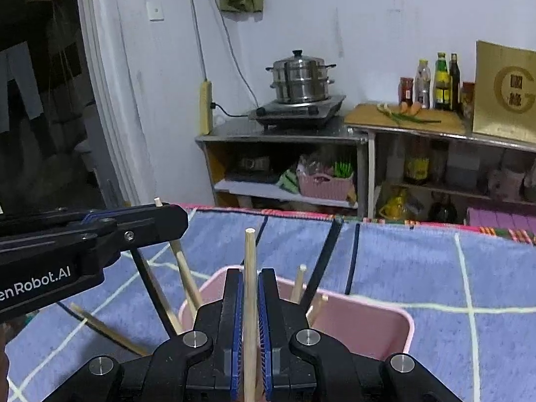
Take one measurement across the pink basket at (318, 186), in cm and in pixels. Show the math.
Actual size ≈ 22.2 cm
Edge pixels: (299, 183), (354, 190)
Size in pixels = sqrt((354 - 299)^2 + (190 - 183)^2) = 55 px
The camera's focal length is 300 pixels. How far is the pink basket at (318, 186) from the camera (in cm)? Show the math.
Depth = focal length * actual size / size in pixels = 300 * 22.2 / 55 = 121.1 cm
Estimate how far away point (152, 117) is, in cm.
111.8
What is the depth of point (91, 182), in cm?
285.4
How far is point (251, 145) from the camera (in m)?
1.404
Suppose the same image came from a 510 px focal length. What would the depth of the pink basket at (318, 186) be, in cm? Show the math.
Depth = focal length * actual size / size in pixels = 510 * 22.2 / 55 = 205.9 cm
